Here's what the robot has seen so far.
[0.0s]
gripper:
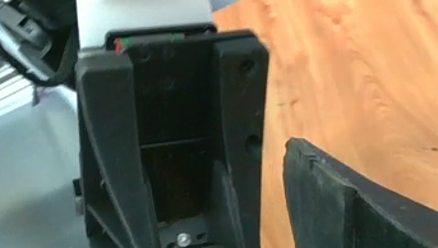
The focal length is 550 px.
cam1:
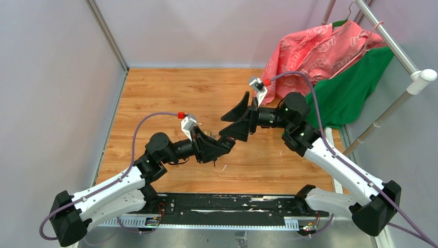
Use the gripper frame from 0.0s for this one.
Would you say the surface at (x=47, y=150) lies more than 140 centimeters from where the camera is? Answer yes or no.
No.

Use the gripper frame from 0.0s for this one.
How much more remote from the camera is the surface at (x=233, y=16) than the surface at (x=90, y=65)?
About 55.7 centimeters.

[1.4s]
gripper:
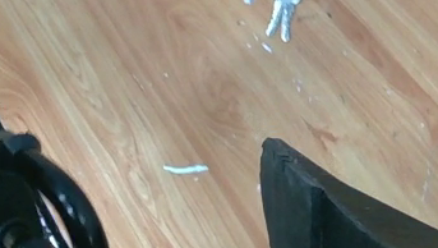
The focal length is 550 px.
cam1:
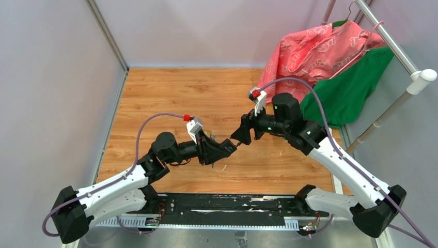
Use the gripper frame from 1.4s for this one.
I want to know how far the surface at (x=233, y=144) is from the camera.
About 40.3 centimeters.

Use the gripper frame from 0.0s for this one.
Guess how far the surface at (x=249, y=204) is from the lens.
About 23.1 centimeters.

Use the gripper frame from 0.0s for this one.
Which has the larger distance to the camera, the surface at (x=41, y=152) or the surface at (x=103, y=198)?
The surface at (x=41, y=152).

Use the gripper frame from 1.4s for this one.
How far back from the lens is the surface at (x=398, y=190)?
About 37.5 centimeters.

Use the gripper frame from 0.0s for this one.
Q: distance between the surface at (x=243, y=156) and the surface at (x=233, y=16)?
About 55.4 centimeters.

